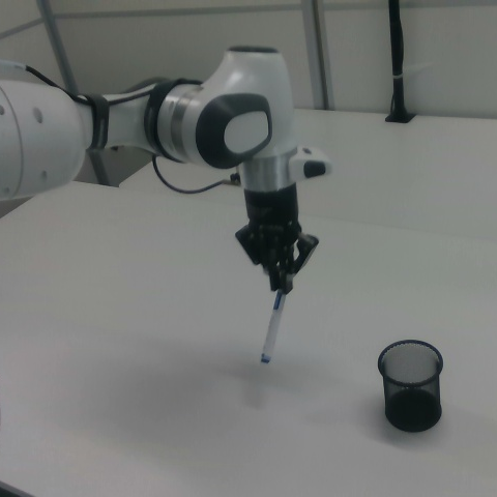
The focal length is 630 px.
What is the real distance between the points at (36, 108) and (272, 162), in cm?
32.7
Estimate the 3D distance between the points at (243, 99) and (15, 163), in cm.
28.3
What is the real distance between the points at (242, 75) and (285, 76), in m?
0.064
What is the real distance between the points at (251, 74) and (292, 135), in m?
0.109
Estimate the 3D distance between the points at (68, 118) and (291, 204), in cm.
35.6
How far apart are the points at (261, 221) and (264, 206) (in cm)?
2.4
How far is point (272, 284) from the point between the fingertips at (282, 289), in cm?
1.9
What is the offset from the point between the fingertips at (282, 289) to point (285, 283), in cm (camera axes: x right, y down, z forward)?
0.6, -1.1, -2.2
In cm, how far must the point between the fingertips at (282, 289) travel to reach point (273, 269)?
3.7
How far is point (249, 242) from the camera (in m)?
0.940
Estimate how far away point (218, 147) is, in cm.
73.2
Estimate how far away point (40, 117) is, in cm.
55.9
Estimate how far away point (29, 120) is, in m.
0.551
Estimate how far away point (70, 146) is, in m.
0.585
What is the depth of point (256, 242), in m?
0.951
